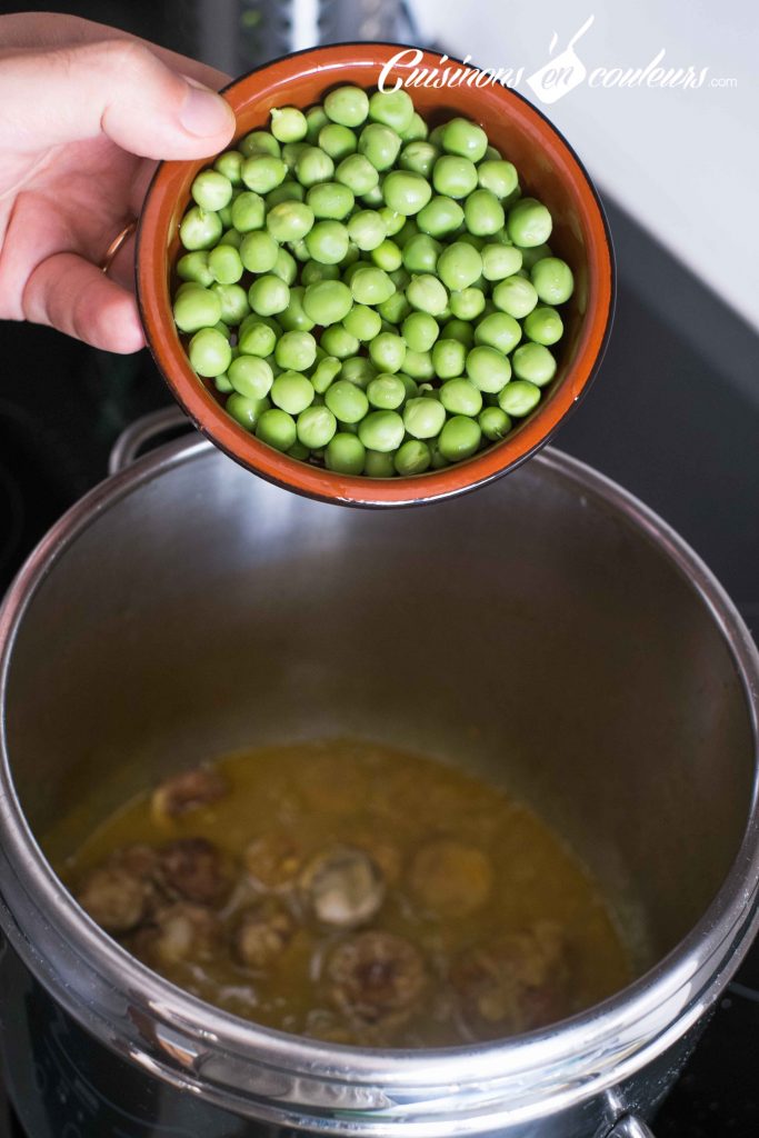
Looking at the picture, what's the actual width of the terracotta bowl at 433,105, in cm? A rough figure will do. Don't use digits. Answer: Twelve centimetres.
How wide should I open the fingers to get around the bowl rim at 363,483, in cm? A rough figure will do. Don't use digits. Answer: Twelve centimetres.
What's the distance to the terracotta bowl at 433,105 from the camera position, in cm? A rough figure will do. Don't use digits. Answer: Forty-seven centimetres.
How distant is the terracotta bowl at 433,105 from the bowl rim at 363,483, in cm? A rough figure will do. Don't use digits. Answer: Eleven centimetres.
